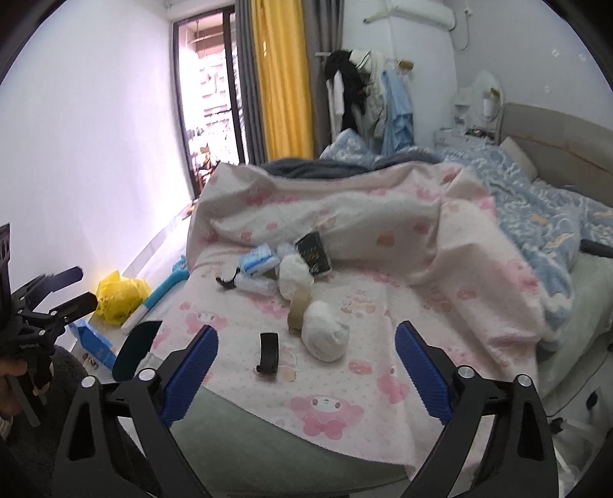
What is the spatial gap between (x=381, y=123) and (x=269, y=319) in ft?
7.08

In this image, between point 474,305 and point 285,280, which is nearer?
point 474,305

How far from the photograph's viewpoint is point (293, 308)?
0.883ft

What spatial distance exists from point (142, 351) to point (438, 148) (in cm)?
277.5

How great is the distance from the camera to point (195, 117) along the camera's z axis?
2.21 metres

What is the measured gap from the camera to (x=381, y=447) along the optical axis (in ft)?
0.52

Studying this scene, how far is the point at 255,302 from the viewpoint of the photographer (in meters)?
0.34

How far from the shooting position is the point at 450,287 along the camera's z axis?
0.28 metres

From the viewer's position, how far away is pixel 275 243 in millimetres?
448

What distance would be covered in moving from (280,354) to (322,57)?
7.340 feet

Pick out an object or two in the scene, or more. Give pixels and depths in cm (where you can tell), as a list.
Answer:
- dark bin [136,351]: 50.2 cm
- black card box [314,253]: 39.0 cm
- blue tissue pack [259,262]: 34.3 cm
- pink-print sheet [383,383]: 21.7 cm
- blue quilt [536,199]
- black curved clip [268,351]: 25.2 cm

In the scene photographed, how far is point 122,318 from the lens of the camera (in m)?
0.88

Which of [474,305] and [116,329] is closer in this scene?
[474,305]

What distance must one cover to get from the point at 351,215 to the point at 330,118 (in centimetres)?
171.2

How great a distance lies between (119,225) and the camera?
113.4cm

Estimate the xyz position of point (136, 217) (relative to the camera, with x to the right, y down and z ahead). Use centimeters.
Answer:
(-119.2, -28.5, 132.5)

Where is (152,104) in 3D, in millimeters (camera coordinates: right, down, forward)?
(-1322, -1324, 1381)
